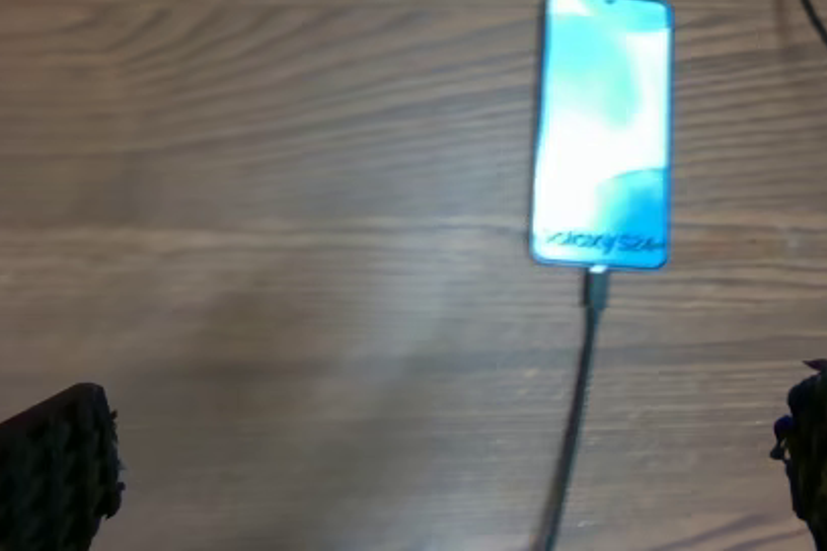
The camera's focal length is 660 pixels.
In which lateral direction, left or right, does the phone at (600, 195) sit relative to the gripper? right
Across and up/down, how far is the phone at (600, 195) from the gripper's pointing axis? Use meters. You'd move 0.092 meters to the right and 0.090 meters down.
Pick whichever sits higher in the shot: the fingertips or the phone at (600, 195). In the shot, the phone at (600, 195) appears higher than the fingertips.
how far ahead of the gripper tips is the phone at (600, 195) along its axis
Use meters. About 0.251 meters along the axis.
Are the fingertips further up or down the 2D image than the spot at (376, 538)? The fingertips are further up in the 2D image.
